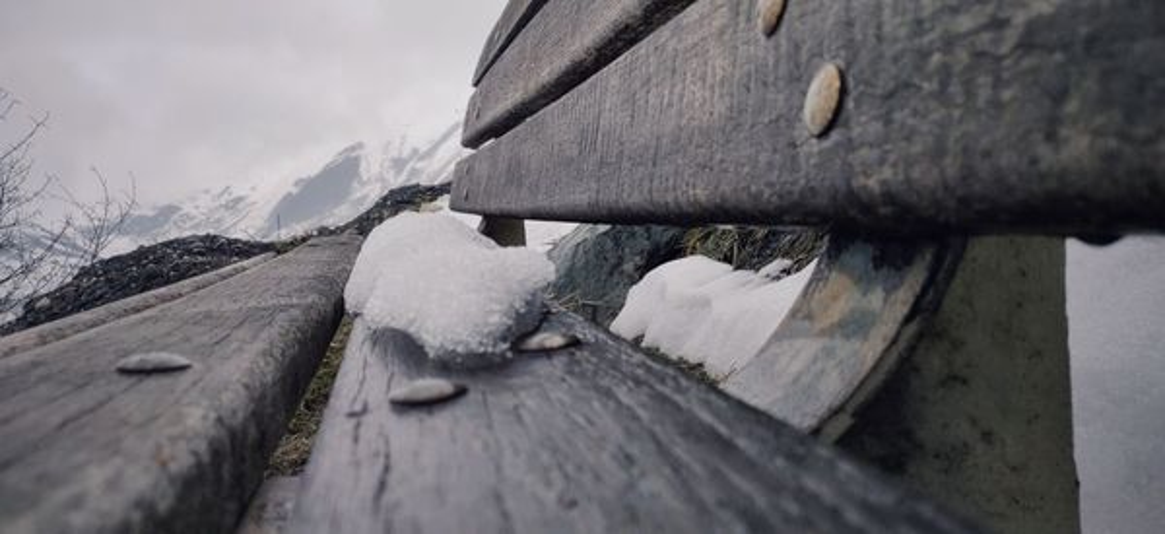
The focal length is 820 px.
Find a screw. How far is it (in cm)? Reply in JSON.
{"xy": [822, 100], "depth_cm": 28.3}
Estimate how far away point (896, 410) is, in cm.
29.9
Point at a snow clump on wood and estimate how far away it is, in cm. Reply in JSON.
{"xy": [447, 286], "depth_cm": 37.3}
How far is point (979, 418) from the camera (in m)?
0.31
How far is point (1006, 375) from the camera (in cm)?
32.8
